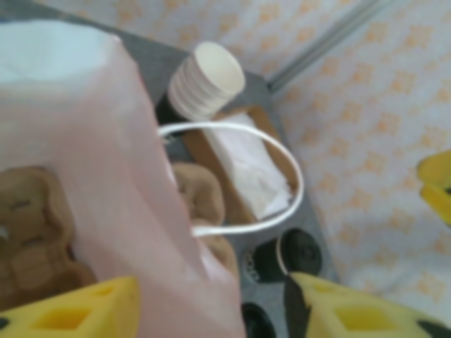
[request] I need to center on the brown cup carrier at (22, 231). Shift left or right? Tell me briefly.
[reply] From what I can see, left.
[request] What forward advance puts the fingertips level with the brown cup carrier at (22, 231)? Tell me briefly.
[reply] 8.1 inches along the approach axis.
